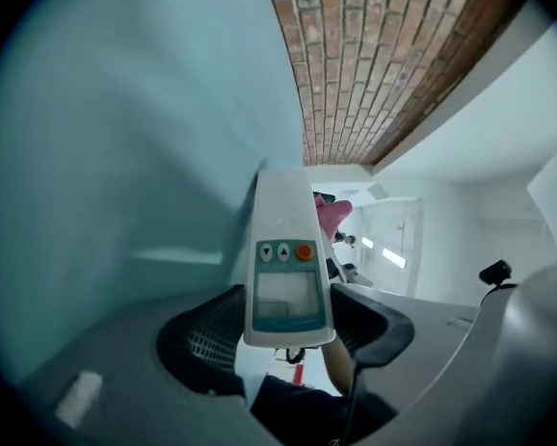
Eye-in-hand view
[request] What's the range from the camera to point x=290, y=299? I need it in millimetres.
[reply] Somewhere near 82 millimeters.
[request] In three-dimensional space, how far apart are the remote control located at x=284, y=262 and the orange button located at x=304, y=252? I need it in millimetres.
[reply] It comes to 14 millimeters.
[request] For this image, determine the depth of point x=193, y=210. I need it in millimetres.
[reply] Roughly 78 millimeters.
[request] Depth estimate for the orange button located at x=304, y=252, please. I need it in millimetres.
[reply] 93 millimeters or so.
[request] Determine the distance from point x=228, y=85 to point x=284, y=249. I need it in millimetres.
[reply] About 151 millimeters.
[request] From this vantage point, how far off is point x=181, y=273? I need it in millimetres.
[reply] About 69 millimeters.
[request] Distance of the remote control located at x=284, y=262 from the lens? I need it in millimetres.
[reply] About 92 millimeters.
